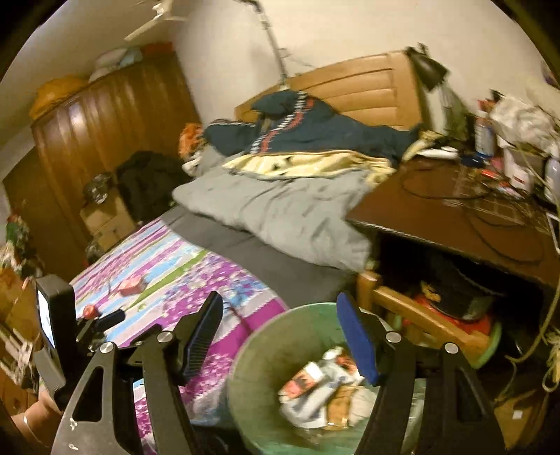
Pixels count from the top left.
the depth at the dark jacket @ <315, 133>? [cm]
About 78.5 centimetres.

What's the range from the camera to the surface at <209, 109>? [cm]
About 196.4 centimetres.

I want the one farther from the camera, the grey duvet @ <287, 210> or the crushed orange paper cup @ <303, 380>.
The grey duvet.

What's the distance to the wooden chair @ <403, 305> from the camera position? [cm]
About 28.3 centimetres.

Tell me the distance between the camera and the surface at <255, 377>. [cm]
About 28.6 centimetres.

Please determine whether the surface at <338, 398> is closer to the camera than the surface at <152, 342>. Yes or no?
No.

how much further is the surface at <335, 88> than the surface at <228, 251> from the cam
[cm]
About 24.8 centimetres.

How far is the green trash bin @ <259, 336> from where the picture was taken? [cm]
About 30.9 centimetres.

